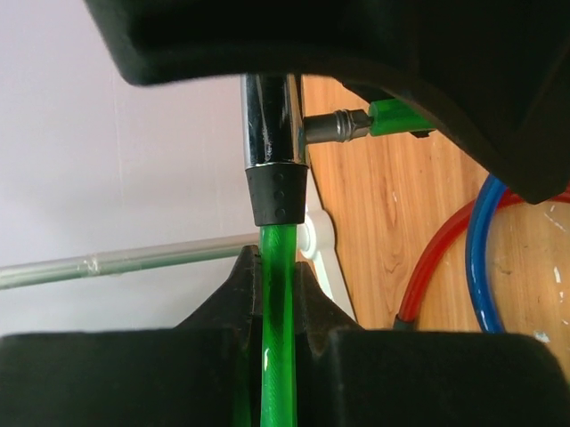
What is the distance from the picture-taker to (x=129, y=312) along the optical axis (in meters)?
0.59

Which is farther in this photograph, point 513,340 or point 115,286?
point 115,286

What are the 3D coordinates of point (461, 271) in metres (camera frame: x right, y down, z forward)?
(0.130, 0.043, 0.281)

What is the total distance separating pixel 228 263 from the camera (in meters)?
0.65

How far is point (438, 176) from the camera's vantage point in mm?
297

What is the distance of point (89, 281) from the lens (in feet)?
1.87

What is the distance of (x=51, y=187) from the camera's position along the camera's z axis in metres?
0.56

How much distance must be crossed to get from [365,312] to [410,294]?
0.10 m

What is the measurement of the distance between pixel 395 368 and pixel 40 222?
2.098ft

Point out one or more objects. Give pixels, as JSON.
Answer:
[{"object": "green cable", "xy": [278, 253]}]

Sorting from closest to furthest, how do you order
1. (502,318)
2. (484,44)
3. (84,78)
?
1. (484,44)
2. (502,318)
3. (84,78)

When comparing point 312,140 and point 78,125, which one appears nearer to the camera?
point 312,140

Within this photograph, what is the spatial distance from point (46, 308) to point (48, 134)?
25.4cm

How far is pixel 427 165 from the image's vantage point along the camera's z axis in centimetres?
30.6

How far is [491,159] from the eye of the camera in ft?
0.29

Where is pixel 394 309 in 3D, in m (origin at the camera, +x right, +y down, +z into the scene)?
(0.103, 0.090, 0.360)

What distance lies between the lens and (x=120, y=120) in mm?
604

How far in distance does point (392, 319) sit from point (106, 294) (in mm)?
429
